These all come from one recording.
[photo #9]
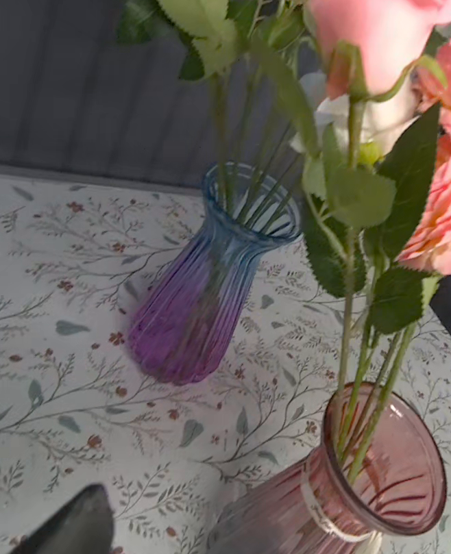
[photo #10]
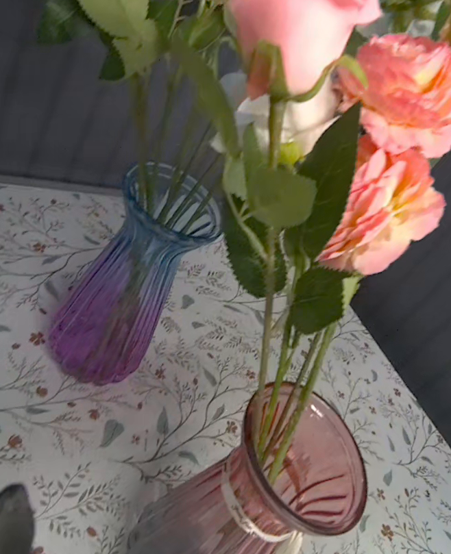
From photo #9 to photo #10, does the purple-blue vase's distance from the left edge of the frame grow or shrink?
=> Shrink.
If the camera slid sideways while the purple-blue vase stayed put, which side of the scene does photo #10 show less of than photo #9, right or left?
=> Left.
